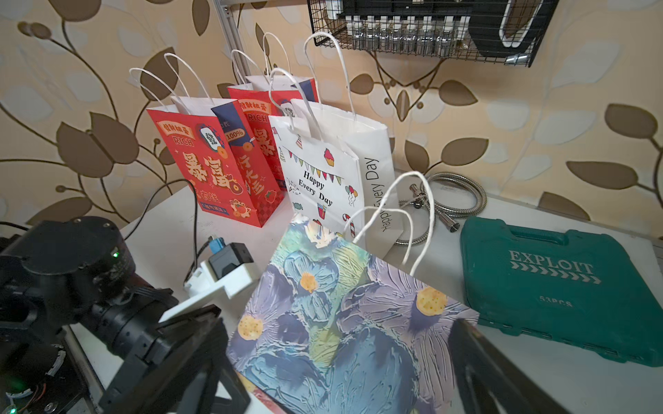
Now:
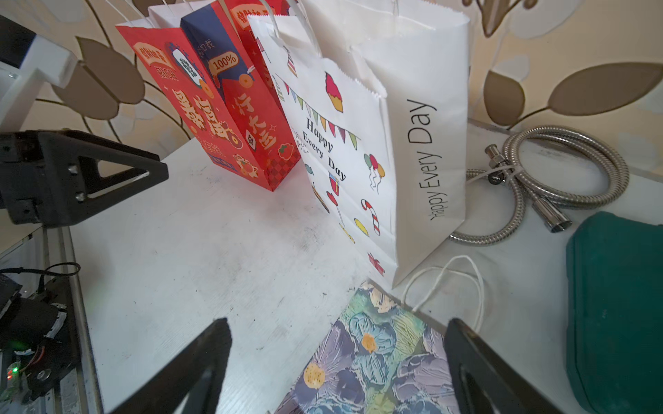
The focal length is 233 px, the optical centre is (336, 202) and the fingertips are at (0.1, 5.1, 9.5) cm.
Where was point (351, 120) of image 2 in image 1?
[338, 170]
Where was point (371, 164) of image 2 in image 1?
[349, 191]
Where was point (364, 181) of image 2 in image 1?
[344, 202]
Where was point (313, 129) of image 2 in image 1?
[309, 177]
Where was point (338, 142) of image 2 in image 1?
[328, 182]
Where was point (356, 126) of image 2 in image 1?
[341, 172]
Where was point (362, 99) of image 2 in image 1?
[347, 160]
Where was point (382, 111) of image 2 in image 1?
[357, 165]
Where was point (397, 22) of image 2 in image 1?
[355, 123]
